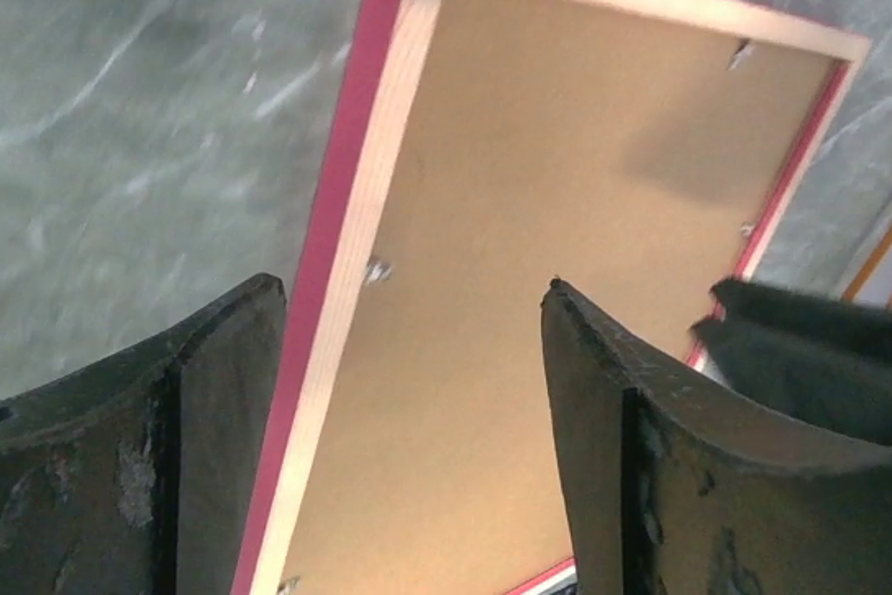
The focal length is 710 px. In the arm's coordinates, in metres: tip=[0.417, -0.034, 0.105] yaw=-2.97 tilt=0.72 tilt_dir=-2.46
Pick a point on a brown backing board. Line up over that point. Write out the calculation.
Brown backing board: at (597, 148)
Where the gripper would land: (232, 130)
Error right in the image ≈ 0.153 m
Error up in the image ≈ -0.048 m
Image right, in the arm's axes = (cos(yaw), sin(yaw)) = (cos(-2.97), sin(-2.97)) = (-0.985, -0.171)
Image up, in the arm's axes = (-sin(yaw), cos(yaw)) = (0.171, -0.985)
Move = error right · image right + error up · image up = 0.153 · (-0.985, -0.171) + (-0.048) · (0.171, -0.985) = (-0.159, 0.021) m
New position = tip + move = (0.417, -0.034) + (-0.159, 0.021) = (0.258, -0.013) m
Distance to move = √((-0.159)² + 0.021²) = 0.160 m
Lined up before moving (within 0.02 m)? 0.160 ≥ 0.02, so no
